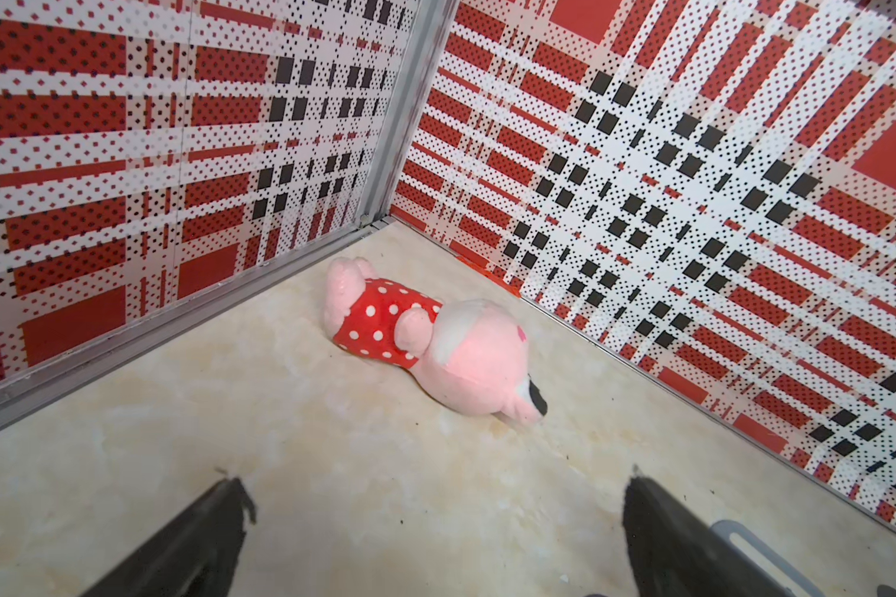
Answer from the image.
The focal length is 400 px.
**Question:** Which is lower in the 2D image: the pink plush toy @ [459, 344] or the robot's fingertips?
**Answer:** The robot's fingertips.

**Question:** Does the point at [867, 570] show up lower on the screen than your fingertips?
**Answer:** Yes.

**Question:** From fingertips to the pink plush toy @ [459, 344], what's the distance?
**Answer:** 213 millimeters.

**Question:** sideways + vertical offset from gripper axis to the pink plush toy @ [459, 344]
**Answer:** Right: 23 millimeters / down: 94 millimeters.

